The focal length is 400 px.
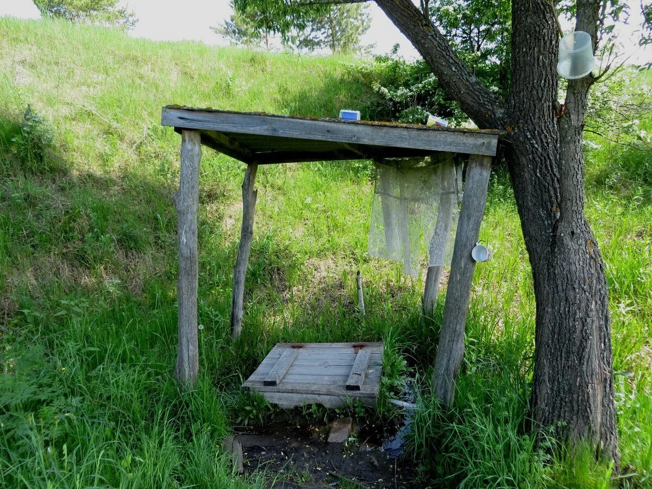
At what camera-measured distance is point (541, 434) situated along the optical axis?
2.68 meters

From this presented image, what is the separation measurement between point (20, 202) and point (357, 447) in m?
5.49

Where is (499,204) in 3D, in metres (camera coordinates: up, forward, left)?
(0.67, 6.68, -2.86)

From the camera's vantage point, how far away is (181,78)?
966cm

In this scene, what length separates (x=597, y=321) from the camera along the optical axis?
105 inches

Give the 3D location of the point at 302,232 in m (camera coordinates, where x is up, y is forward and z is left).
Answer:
(0.19, 6.63, 0.39)

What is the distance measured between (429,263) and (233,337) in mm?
2345

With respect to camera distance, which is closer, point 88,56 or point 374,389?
point 374,389

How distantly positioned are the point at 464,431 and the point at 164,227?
16.7ft

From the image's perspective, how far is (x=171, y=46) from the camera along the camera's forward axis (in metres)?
11.1

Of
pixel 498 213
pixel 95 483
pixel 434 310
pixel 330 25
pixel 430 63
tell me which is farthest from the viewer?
pixel 330 25

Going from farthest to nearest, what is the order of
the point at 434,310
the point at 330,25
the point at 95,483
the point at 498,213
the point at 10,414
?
the point at 330,25 > the point at 498,213 > the point at 434,310 > the point at 10,414 > the point at 95,483

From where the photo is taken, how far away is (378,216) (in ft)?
13.9

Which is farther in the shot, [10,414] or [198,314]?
[198,314]

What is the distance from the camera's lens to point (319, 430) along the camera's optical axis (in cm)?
357

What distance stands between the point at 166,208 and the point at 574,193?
5.76m

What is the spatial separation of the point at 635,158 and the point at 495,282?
14.1 feet

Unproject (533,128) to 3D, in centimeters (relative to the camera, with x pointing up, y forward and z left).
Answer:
(81, 283, -145)

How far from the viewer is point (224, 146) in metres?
3.93

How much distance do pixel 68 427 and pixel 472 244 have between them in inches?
116

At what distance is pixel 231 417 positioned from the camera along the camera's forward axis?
12.2 feet

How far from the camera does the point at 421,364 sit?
14.1ft

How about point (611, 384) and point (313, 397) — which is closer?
point (611, 384)
